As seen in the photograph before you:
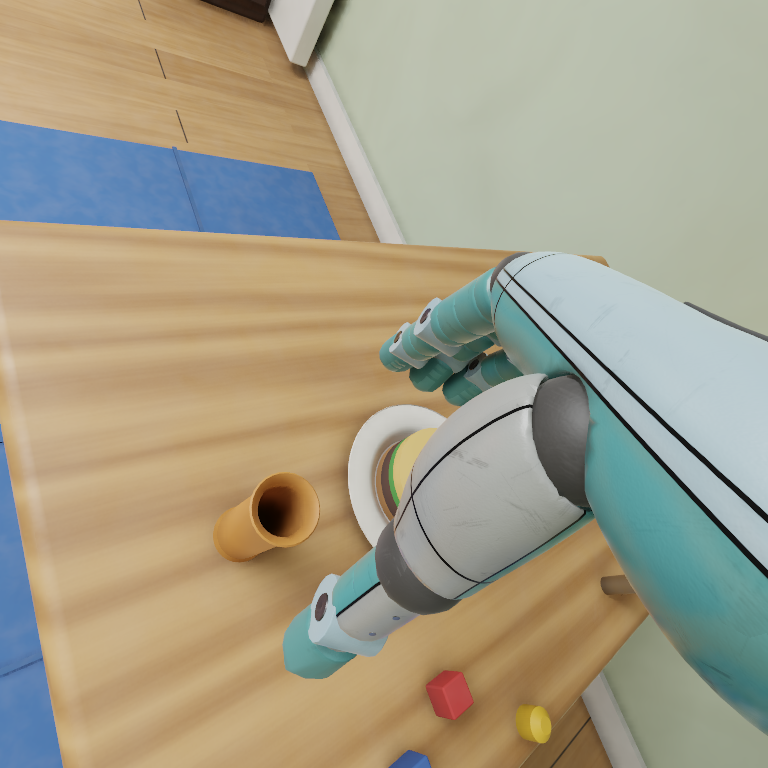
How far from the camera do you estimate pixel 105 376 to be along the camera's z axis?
36.1 cm

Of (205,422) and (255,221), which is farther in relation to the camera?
(255,221)

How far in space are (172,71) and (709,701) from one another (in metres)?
2.46

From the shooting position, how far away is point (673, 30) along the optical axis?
978 mm

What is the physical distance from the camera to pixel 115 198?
122.3 centimetres

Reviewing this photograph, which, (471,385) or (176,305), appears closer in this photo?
(471,385)

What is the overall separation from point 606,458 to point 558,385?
2.0 cm

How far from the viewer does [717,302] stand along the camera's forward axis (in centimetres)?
99.1

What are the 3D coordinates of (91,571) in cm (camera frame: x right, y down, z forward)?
(-19.8, 12.7, 30.5)

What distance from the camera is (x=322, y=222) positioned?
1.62 meters

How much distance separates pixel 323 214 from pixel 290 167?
229 millimetres

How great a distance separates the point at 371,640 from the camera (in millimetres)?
133

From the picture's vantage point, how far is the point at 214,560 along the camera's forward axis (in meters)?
0.35

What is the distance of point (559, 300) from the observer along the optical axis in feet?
0.33

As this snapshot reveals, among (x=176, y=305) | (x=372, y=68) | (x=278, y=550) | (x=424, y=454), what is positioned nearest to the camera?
(x=424, y=454)

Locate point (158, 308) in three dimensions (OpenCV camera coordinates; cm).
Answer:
(-20.4, -6.8, 40.8)

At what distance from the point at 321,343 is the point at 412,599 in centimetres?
40.0

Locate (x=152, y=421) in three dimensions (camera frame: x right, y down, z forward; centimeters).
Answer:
(-18.8, 3.0, 36.6)

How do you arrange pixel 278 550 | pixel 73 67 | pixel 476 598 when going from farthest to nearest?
pixel 73 67 → pixel 476 598 → pixel 278 550

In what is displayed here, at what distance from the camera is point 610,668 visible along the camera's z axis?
131.9 cm

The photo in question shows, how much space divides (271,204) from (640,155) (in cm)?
109.1

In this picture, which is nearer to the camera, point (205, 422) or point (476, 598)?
point (205, 422)

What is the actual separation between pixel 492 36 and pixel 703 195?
0.78 m
